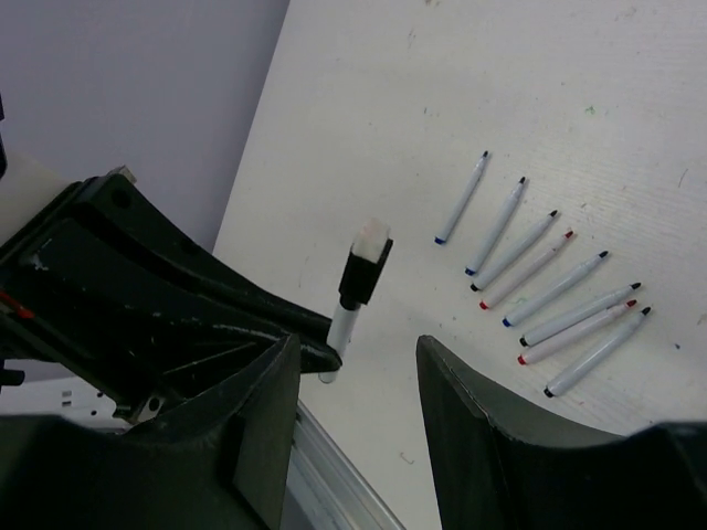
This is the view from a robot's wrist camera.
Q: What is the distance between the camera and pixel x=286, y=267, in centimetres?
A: 56.6
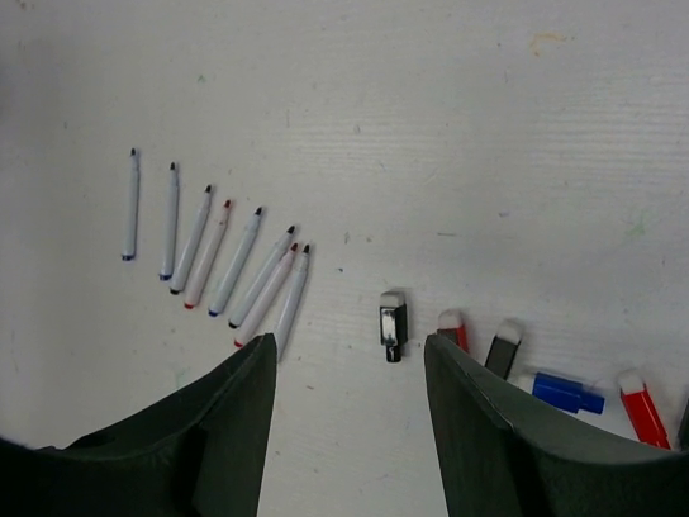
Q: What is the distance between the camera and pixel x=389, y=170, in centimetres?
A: 28.6
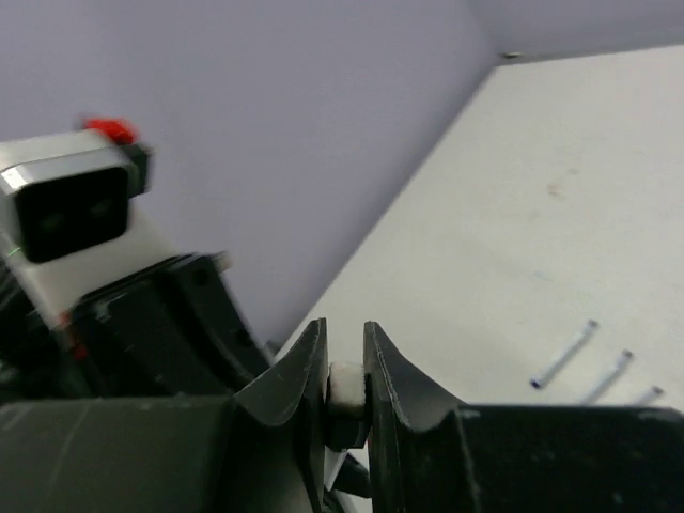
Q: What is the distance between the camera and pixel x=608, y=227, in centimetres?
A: 46.0
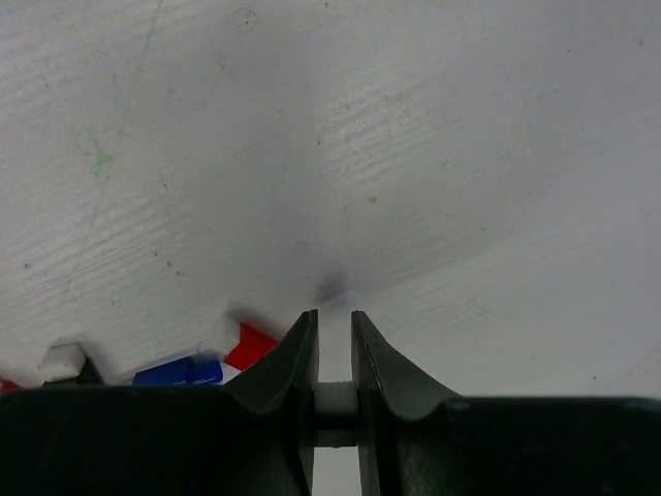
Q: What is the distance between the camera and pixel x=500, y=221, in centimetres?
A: 15.6
